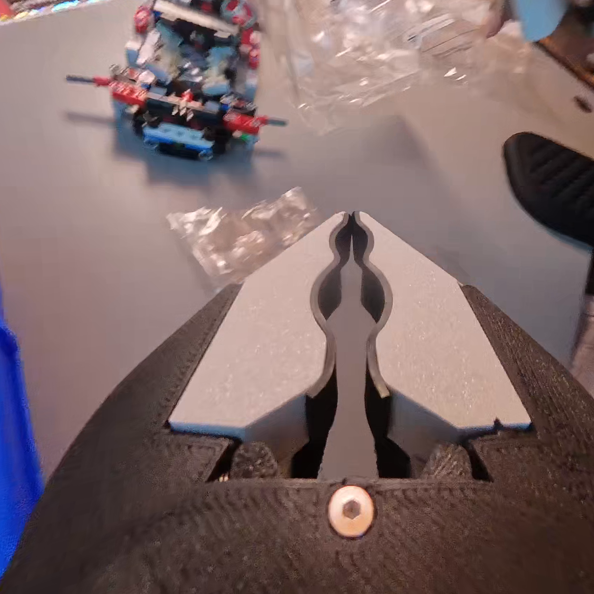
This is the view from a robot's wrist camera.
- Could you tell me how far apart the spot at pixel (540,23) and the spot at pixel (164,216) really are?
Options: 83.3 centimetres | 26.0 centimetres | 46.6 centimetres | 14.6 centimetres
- 26.0 centimetres
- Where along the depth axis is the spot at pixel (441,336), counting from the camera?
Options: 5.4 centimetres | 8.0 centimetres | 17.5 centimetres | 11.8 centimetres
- 8.0 centimetres
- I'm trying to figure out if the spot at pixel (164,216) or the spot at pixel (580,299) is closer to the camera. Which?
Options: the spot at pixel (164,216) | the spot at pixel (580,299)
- the spot at pixel (164,216)
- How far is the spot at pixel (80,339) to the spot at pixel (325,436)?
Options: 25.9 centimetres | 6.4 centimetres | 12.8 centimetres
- 12.8 centimetres
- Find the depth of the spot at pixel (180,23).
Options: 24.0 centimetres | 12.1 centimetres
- 24.0 centimetres
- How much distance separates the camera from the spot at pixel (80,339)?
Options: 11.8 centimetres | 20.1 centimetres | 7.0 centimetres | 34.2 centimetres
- 20.1 centimetres
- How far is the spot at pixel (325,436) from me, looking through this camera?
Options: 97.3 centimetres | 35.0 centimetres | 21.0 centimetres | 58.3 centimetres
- 21.0 centimetres
